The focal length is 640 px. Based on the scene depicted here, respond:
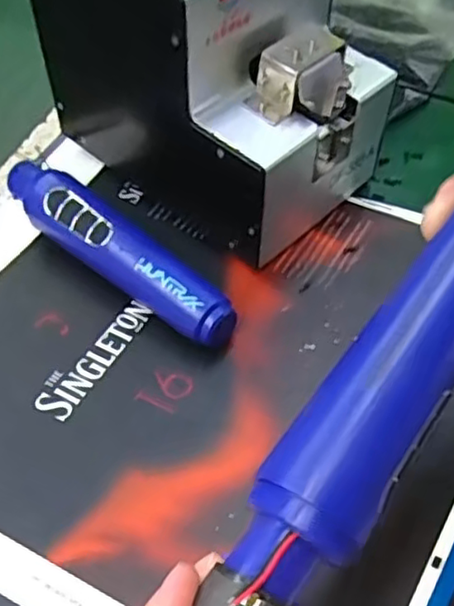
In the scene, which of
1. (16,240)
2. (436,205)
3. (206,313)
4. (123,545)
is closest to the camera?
(436,205)

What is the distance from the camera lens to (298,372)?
37.2 cm

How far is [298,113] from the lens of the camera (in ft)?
1.28

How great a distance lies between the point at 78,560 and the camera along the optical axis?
0.30 m

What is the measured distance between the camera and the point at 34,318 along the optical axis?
0.40m

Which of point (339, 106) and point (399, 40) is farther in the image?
point (399, 40)

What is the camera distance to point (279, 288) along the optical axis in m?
0.41

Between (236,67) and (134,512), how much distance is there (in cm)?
25.5

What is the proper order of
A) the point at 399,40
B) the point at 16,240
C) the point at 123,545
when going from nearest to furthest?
the point at 123,545 → the point at 16,240 → the point at 399,40

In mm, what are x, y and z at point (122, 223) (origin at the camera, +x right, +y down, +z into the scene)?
(-61, -42, 404)

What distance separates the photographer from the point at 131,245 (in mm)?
395

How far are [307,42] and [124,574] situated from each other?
0.30m

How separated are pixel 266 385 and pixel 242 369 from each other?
0.02 metres

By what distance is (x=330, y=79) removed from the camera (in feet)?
1.29

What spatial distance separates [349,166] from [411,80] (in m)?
0.12

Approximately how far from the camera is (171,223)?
0.45m

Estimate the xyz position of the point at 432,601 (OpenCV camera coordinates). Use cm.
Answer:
(10.0, 14.4, 28.2)

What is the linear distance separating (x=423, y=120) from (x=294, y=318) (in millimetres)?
229

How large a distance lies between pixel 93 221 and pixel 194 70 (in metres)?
0.10

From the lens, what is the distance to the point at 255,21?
0.39 meters

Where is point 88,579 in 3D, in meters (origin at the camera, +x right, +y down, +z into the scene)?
(-0.069, 0.134, 0.293)

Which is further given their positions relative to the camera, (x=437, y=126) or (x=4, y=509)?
(x=437, y=126)

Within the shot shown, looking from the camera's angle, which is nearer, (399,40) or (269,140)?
(269,140)
